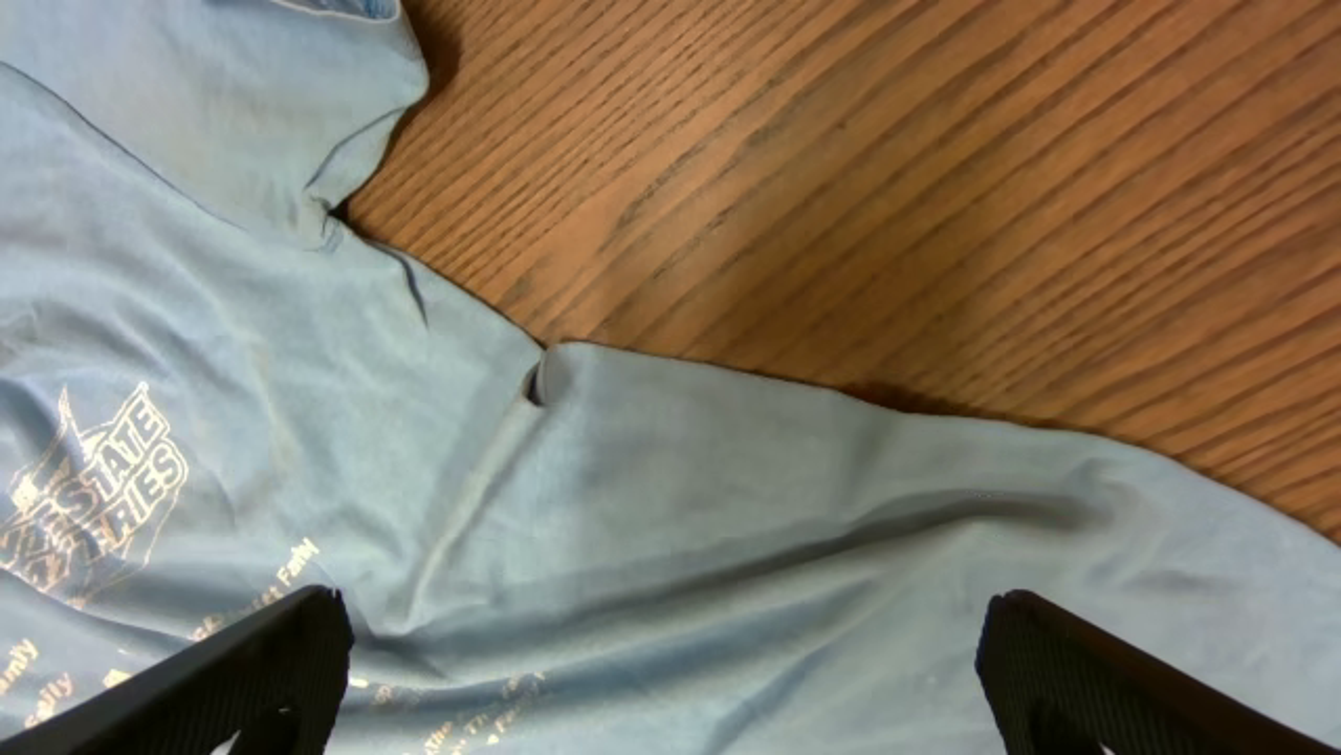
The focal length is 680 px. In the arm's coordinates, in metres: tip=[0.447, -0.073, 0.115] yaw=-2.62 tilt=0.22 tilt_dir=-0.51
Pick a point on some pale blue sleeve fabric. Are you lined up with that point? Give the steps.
Pale blue sleeve fabric: pixel (667, 556)
Going straight down, the gripper lands at: (711, 392)
Error right in the image ≈ -0.014 m
Error up in the image ≈ -0.058 m
Image right, in the arm's axes = (cos(yaw), sin(yaw)) = (cos(-2.62), sin(-2.62)) = (-0.867, -0.498)
Image up, in the arm's axes = (-sin(yaw), cos(yaw)) = (0.498, -0.867)
Move = error right × image right + error up × image up = -0.014 × (-0.867, -0.498) + (-0.058) × (0.498, -0.867) = (-0.017, 0.057) m
Target = tip + move = (0.447, -0.073) + (-0.017, 0.057) = (0.430, -0.016) m
Distance to move = √((-0.017)² + 0.057²) = 0.059 m
Lined up (within 0.02 m)? 0.059 ≥ 0.02, so no
